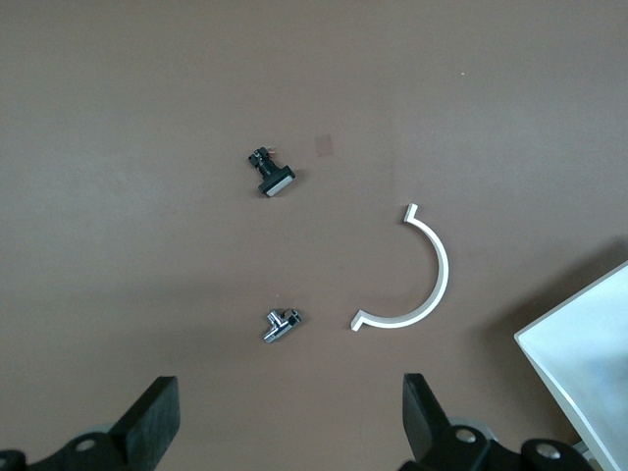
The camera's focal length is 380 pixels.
Report the depth value at the surface at [21, 365]. Answer in centimeters. -> 57.1 cm.
Work out how far the surface at [169, 144] is from the camera's viewpoint. Answer in centimeters. -> 54.0 cm.
between the surface at [148, 448] and the surface at [510, 291] which is further from camera -> The surface at [510, 291].
Find the depth of the surface at [374, 358]. Answer in centimeters. -> 55.2 cm.
